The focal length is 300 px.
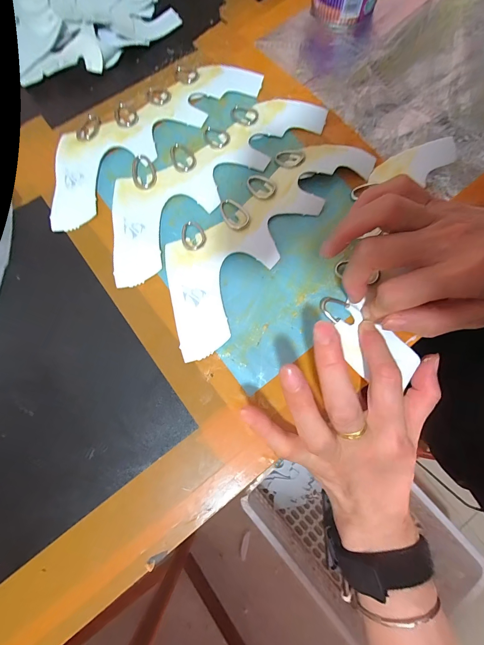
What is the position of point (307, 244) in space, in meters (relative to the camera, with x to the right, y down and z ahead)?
(0.056, -0.066, 0.254)

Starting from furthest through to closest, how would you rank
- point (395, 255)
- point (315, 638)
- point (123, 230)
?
1. point (315, 638)
2. point (123, 230)
3. point (395, 255)

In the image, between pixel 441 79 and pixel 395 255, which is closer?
pixel 395 255

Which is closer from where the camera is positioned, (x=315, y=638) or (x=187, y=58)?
(x=187, y=58)

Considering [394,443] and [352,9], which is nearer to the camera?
[394,443]

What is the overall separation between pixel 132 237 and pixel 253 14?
0.275m

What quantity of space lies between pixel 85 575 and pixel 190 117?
14.53 inches

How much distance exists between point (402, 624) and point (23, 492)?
0.263m

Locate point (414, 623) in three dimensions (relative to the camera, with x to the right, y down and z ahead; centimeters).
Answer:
(10.9, 19.1, 18.9)

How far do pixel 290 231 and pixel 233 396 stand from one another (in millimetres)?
145

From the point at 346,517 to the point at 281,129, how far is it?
33.1 cm

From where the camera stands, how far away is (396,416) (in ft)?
0.621

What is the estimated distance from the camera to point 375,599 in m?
0.201

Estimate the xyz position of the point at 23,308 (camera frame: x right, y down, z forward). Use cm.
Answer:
(-17.8, -1.1, 24.4)

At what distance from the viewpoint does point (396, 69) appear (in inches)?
11.44

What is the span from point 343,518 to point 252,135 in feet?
1.083

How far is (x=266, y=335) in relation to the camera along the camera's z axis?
233 millimetres

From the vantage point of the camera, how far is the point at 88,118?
0.283 meters

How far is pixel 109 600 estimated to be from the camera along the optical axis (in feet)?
0.626

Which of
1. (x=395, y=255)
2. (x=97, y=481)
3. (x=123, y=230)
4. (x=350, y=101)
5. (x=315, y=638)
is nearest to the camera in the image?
(x=395, y=255)

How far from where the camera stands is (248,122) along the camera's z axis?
0.279 m

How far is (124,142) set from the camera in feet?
0.897

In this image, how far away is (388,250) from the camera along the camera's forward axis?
0.606 feet
